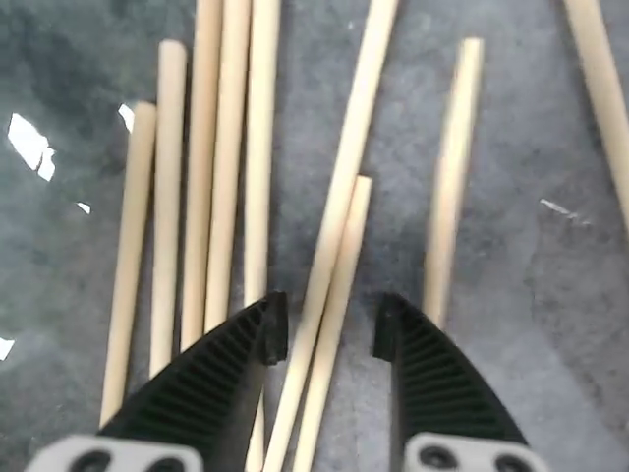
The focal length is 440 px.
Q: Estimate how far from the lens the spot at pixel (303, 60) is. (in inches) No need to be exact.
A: I'd say 4 inches.
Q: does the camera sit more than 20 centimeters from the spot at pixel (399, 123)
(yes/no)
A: No
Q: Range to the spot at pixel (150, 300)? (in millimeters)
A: Around 129 millimeters.
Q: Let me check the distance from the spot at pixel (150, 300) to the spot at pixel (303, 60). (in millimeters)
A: About 79 millimeters, straight-line.
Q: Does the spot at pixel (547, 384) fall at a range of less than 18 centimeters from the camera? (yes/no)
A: Yes
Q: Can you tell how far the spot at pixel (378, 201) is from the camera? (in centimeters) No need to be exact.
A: 12 centimeters or so.
